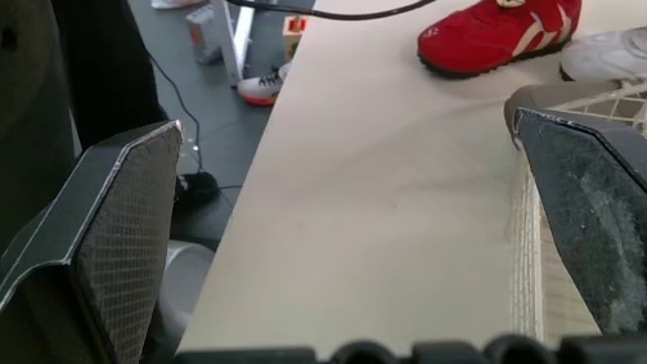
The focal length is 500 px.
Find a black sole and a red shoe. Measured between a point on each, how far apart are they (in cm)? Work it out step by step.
Black sole: pixel (434, 68), depth ≈ 46.8 cm
Red shoe: pixel (528, 19), depth ≈ 45.1 cm
Difference in the image plane ≈ 9.3 cm
Depth difference = 46.8 − 45.1 = 1.7 cm
Total distance = √(difference in the image plane² + depth difference²) = √(9.3² + 1.7²) = 9.5 cm
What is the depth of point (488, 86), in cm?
45.7
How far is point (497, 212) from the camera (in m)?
0.35
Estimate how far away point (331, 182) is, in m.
0.39
